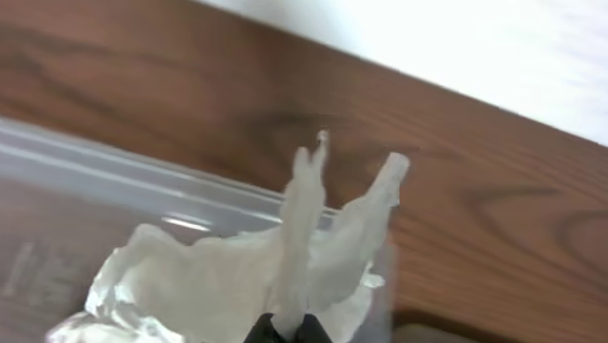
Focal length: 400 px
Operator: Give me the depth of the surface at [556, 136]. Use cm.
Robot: It's 40.5cm away.
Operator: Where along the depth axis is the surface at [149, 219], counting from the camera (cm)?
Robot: Looks like 28.4cm.
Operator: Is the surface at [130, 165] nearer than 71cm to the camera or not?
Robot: yes
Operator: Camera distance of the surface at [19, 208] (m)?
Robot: It's 0.264m away.
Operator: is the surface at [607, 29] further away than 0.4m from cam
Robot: no
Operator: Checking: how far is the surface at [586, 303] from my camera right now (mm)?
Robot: Close to 355mm.
